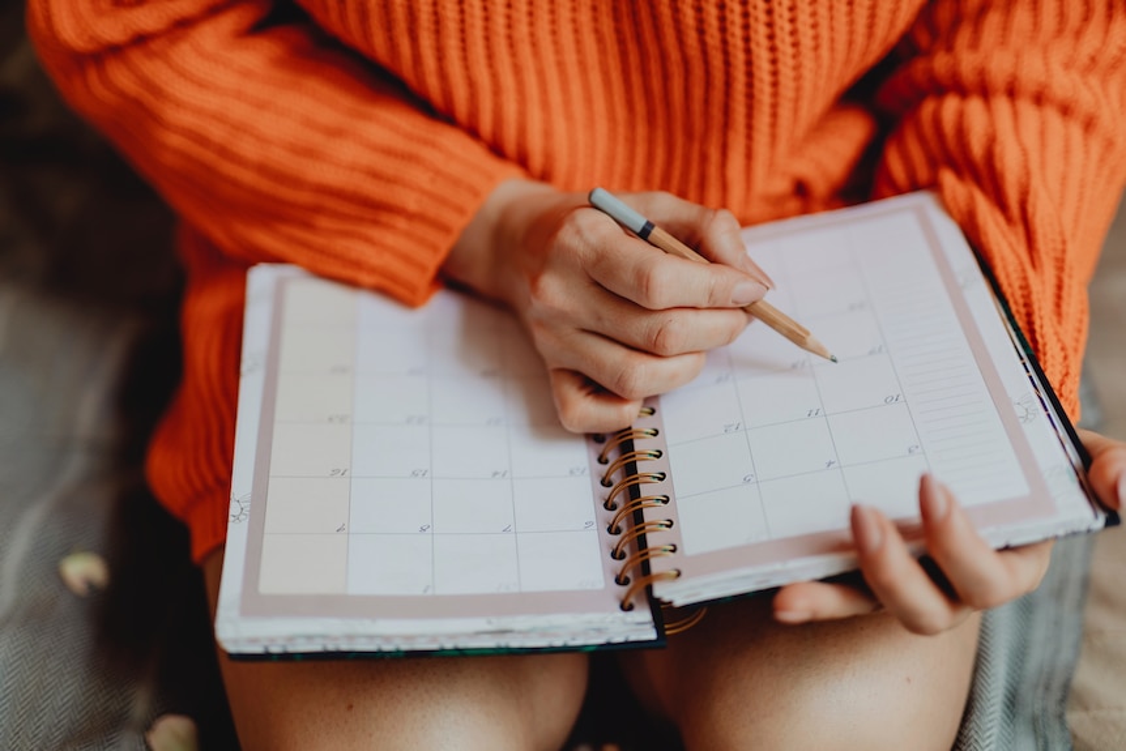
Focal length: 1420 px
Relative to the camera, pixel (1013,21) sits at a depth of 61cm.
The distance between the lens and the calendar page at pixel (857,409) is 55cm.
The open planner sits 55cm from the camera.
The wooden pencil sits 55cm from the camera.
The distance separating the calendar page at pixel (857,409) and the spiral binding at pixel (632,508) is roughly 10cm.
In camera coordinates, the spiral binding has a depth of 55cm.
